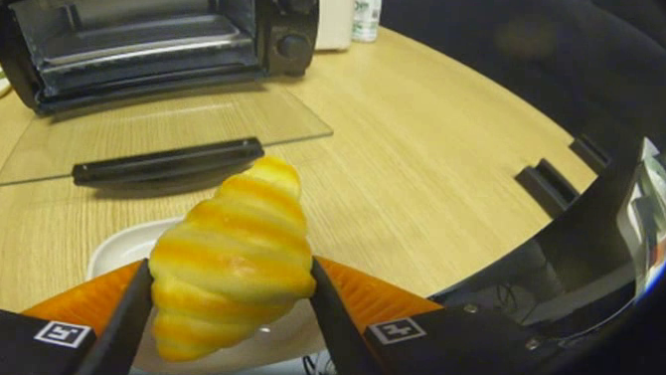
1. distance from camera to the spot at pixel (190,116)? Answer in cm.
30.3 cm.
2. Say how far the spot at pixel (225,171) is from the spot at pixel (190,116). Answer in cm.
10.6 cm.
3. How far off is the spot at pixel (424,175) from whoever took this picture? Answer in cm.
29.1 cm.
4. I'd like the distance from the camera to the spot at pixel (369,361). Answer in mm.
75 mm.
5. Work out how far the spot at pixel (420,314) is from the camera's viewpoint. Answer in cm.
9.3 cm.
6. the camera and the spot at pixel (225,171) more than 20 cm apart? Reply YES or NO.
YES.
